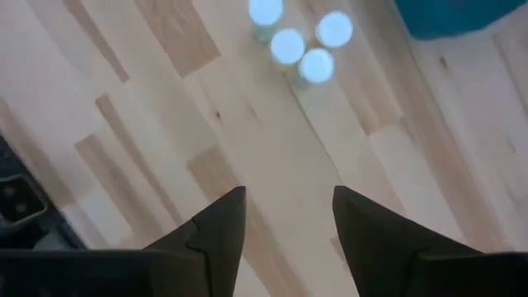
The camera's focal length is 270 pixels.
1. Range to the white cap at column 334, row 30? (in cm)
It's roughly 20.4 cm from the lens.
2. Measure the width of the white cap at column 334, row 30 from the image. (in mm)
The white cap at column 334, row 30: about 29 mm.
